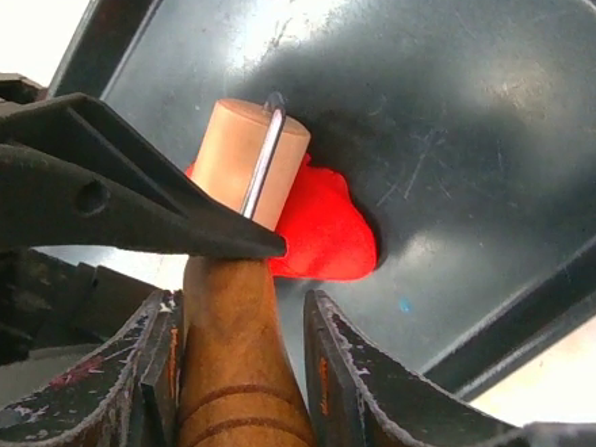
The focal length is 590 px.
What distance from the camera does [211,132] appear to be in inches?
8.08

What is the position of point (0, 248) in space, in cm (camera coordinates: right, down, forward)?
(-5.6, 0.5, 10.7)

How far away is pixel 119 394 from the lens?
0.266 ft

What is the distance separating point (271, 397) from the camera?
0.366 feet

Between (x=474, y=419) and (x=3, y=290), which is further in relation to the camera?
(x=3, y=290)

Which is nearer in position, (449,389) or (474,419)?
(474,419)

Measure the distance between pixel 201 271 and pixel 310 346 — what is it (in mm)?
48

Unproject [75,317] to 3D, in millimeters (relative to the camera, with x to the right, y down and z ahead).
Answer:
(-63, 26, 160)

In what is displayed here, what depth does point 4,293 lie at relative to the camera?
152 millimetres

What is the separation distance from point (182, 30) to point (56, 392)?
22.9 centimetres

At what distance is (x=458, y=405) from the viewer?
8.2cm

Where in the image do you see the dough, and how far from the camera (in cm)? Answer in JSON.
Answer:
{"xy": [328, 229], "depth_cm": 24.0}

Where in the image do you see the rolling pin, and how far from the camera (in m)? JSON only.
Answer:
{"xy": [247, 184], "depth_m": 0.201}

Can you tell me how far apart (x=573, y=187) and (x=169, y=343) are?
158mm

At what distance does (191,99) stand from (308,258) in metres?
0.101

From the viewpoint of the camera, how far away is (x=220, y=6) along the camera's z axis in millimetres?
264

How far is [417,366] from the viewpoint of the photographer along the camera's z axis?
24.9 centimetres

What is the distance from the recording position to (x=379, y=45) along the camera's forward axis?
0.761 ft

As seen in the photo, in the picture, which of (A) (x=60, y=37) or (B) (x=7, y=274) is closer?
(B) (x=7, y=274)
